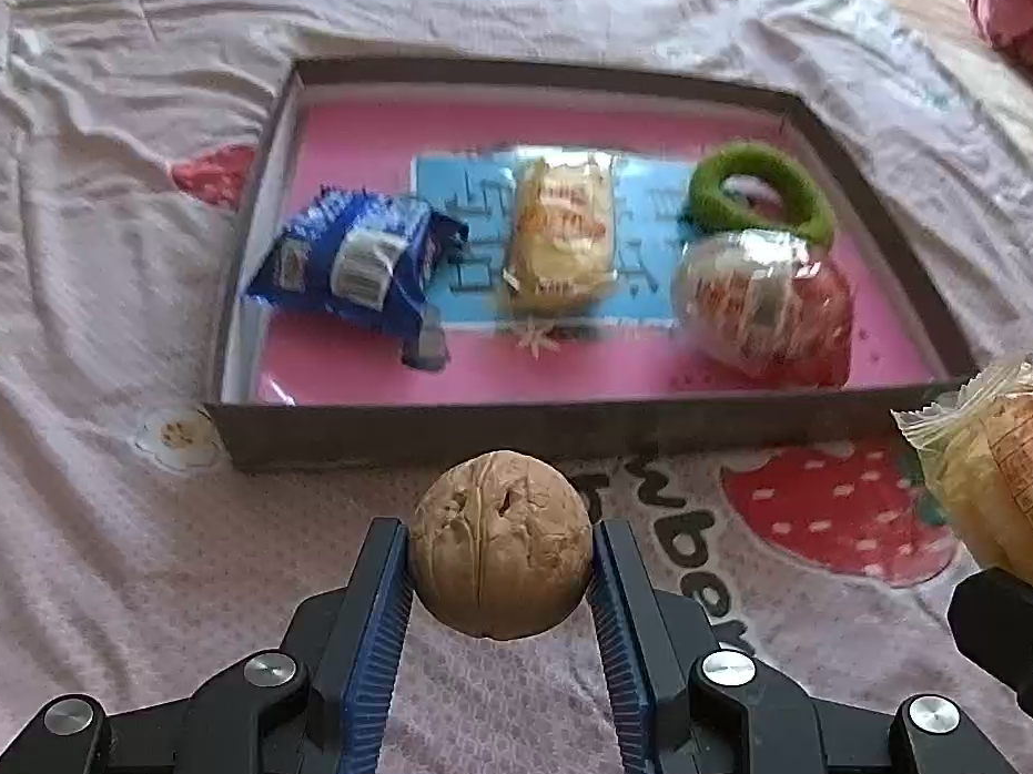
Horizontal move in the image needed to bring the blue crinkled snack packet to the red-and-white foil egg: right.
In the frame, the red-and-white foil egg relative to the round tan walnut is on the right.
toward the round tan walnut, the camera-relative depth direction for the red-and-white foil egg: closer
